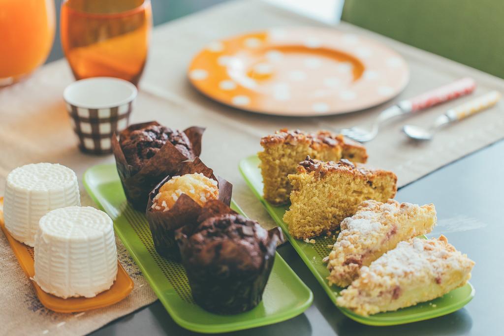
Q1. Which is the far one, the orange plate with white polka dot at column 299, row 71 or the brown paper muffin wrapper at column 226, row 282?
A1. orange plate with white polka dot

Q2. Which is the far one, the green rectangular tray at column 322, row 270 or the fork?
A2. fork

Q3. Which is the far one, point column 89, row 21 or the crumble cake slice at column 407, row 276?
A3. point column 89, row 21

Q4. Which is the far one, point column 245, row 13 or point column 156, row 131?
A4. point column 245, row 13

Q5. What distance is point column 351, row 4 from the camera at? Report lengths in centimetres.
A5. 133.8

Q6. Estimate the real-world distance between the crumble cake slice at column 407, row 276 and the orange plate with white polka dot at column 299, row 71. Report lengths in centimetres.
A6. 46.5

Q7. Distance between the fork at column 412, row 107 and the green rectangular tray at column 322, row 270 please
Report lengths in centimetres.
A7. 34.7

